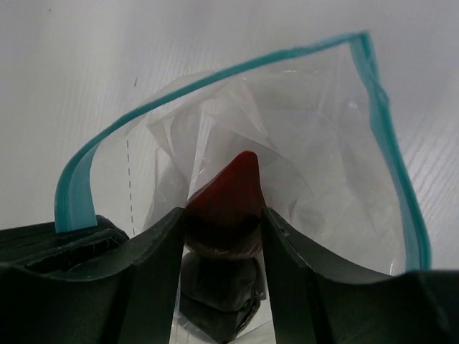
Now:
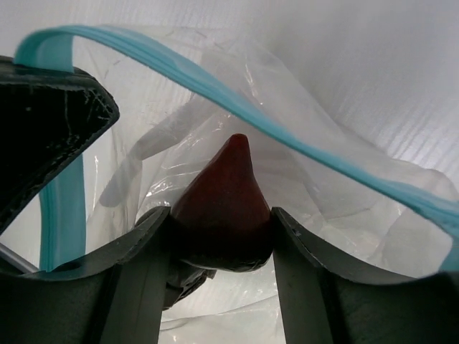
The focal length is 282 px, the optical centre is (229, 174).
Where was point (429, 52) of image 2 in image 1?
[360, 146]
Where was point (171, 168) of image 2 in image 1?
hidden
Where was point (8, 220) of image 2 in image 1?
on the gripper
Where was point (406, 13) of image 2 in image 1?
[336, 118]
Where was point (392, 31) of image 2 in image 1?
[329, 131]
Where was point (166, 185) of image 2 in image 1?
hidden
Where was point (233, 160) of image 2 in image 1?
moved
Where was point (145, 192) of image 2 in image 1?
hidden
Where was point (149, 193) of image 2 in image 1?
hidden
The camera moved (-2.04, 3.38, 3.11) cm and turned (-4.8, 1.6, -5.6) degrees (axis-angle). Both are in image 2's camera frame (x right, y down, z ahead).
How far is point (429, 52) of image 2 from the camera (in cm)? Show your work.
In image 1: (360, 146)
Lens distortion: small
With the camera's turn undone = (360, 146) rotated by (4.8, -1.6, 5.6) degrees = (355, 135)
Shift in y = 135 - 52 = 83 px
Pixels from centre = 135 - 174 = -39 px
Depth = (focal length * move down - pixels from centre * move ahead) / shift = (282 * 3.38 - (-39) * 3.11) / 83 = (953.16 - (-121.29)) / 83 = 1074.45 / 83 = 12.9 cm
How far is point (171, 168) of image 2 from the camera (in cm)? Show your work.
In image 1: hidden, so can't triangulate
Estimated depth ≈ 18.2 cm
